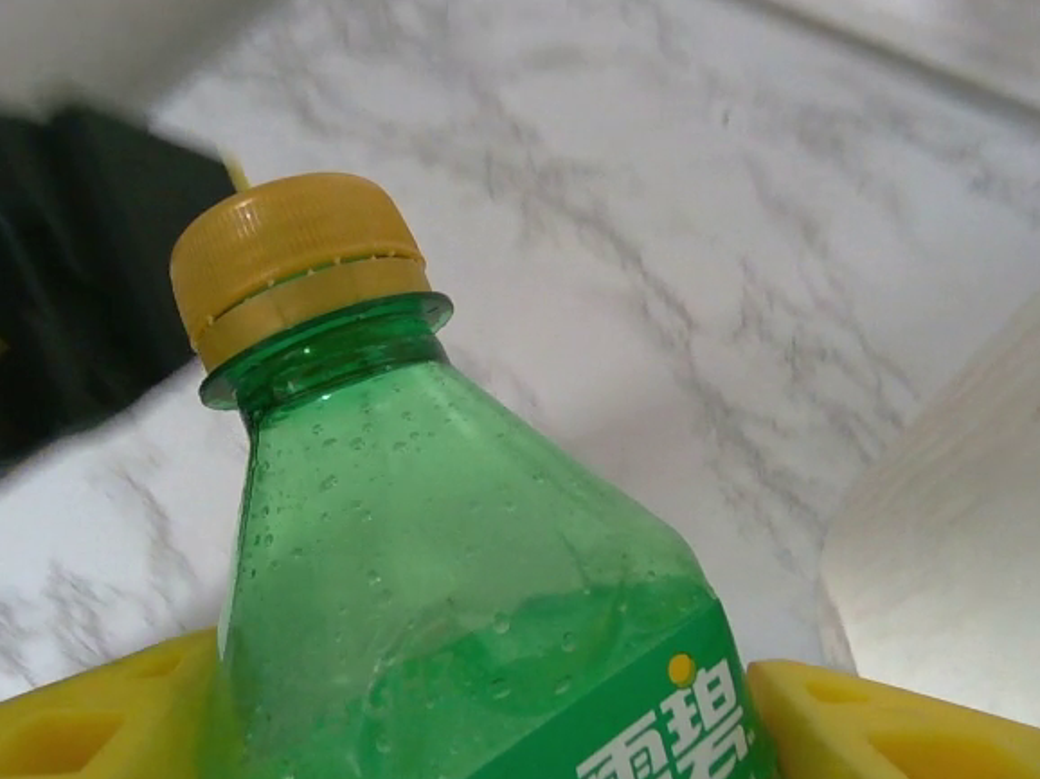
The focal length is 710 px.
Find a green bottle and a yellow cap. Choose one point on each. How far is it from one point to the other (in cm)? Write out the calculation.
Green bottle: pixel (474, 644), depth ≈ 6.2 cm
Yellow cap: pixel (297, 249), depth ≈ 8.0 cm
Offset across the image ≈ 4.4 cm
Depth offset = 8.0 - 6.2 = 1.8 cm
Distance = √(offset across the image² + depth offset²) = √(4.4² + 1.8²) = 4.8 cm
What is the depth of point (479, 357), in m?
0.401
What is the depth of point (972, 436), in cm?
19.6
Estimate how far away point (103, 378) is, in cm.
13.5
